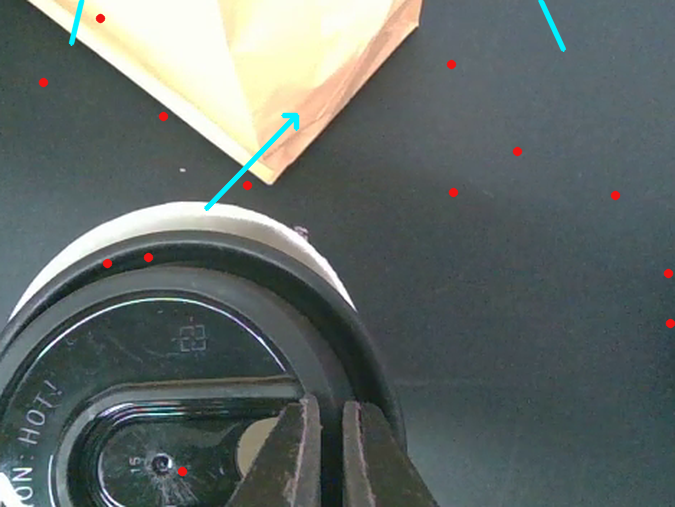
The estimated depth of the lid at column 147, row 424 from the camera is 3.9 in.
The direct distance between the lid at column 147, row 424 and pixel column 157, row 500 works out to 0.5 in.
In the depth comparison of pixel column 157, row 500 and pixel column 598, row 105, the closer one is pixel column 157, row 500.
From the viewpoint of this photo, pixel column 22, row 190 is 10.1 in away.
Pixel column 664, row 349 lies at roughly 9.1 in from the camera.
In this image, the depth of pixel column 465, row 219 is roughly 9.7 in.
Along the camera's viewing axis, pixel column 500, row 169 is 9.9 in out.
